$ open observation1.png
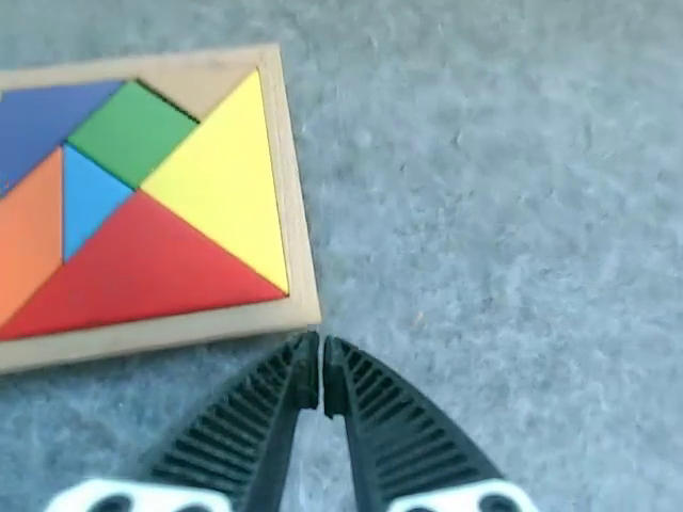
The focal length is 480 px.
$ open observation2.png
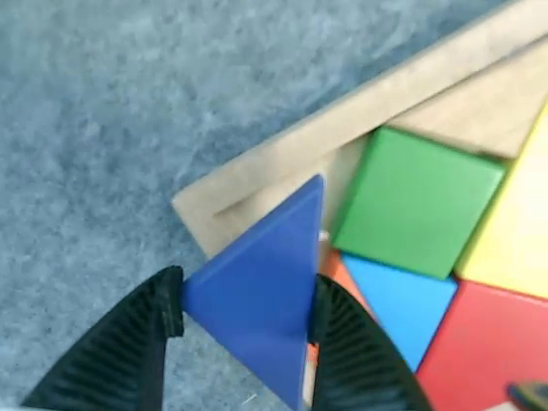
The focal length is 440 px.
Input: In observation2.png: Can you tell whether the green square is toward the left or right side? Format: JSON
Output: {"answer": "right"}
